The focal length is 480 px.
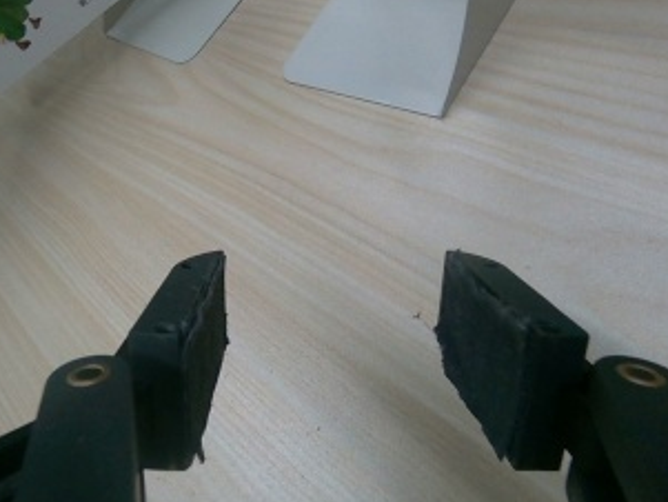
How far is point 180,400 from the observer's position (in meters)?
0.07

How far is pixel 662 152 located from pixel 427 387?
102 millimetres

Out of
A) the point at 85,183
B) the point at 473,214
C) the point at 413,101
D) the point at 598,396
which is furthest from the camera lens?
the point at 85,183

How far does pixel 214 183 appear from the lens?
0.21m

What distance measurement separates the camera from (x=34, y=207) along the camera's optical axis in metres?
0.25

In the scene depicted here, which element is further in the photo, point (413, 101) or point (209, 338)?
point (413, 101)

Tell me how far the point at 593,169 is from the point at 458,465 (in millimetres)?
101

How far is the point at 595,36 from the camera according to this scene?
7.15 inches

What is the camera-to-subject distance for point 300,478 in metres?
0.15

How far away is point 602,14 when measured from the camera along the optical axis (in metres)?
0.18

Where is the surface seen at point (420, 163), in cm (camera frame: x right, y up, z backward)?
(3.2, 3.2, -18.2)

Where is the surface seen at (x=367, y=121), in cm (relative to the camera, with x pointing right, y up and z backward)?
(1.3, 5.3, -19.8)

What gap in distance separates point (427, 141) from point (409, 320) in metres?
0.07

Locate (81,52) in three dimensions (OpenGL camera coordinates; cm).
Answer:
(-16.2, 12.7, -29.5)

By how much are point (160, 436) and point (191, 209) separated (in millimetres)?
148

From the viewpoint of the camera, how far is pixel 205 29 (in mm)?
260

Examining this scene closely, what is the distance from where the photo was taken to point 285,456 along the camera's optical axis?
0.15 metres

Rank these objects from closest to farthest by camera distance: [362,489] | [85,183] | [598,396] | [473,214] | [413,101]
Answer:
[598,396], [362,489], [473,214], [413,101], [85,183]

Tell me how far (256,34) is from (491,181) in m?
0.15

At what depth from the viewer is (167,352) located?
0.228 ft

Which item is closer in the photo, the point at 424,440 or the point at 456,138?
the point at 424,440

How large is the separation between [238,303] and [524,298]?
0.12 m

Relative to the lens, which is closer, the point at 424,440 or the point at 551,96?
the point at 424,440
